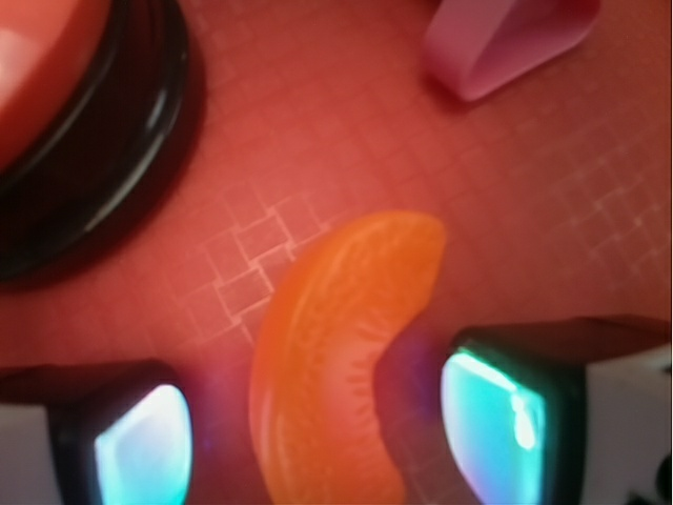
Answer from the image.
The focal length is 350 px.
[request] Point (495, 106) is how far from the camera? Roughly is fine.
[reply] That's 8 centimeters.
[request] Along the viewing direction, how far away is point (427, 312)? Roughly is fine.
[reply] It's roughly 7 centimeters from the lens.
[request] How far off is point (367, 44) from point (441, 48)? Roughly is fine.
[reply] approx 2 centimeters
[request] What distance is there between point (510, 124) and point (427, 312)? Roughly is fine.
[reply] Close to 5 centimeters.
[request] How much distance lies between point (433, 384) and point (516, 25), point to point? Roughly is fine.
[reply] My estimate is 8 centimeters.
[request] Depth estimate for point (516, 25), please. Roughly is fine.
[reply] Looks like 8 centimeters.
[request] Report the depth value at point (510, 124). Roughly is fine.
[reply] Looks like 8 centimeters.
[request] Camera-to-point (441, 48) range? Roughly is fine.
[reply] 7 centimeters from the camera.
